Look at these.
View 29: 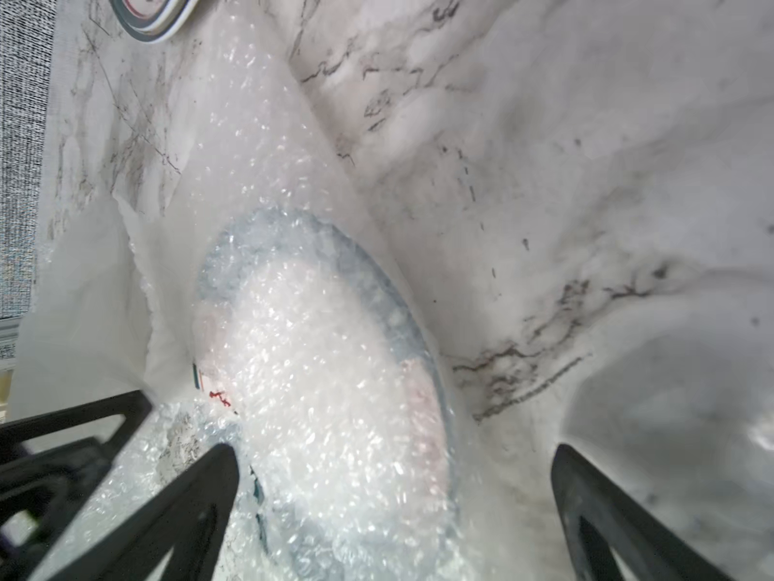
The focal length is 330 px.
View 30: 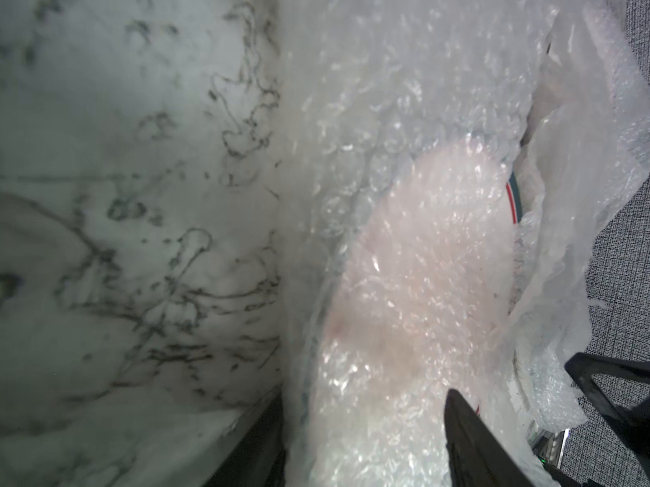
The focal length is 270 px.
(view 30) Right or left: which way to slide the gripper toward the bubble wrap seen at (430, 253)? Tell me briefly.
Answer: I'm going with right.
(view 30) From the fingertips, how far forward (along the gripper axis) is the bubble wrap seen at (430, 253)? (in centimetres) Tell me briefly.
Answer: Around 4.0 cm to go.
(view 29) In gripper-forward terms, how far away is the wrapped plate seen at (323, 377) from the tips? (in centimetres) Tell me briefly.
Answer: Around 4.9 cm to go.
